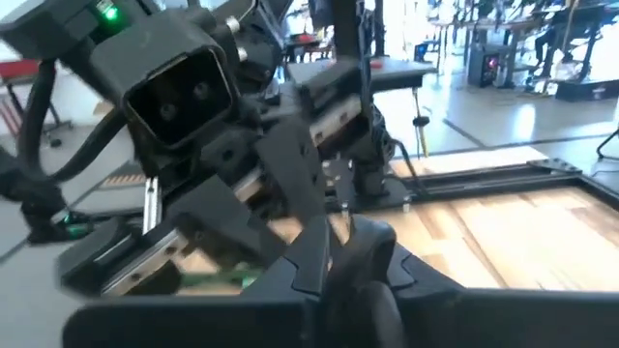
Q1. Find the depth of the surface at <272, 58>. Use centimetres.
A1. 24.7 centimetres.

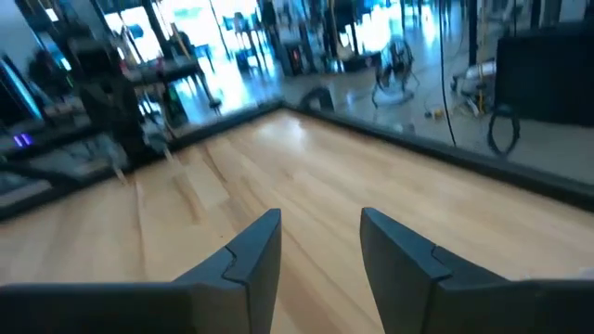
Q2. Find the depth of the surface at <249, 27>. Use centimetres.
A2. 475.1 centimetres.

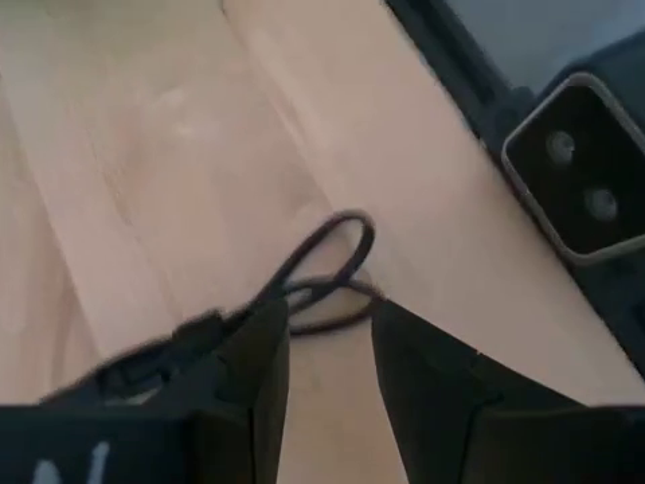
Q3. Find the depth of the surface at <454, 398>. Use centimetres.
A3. 6.6 centimetres.

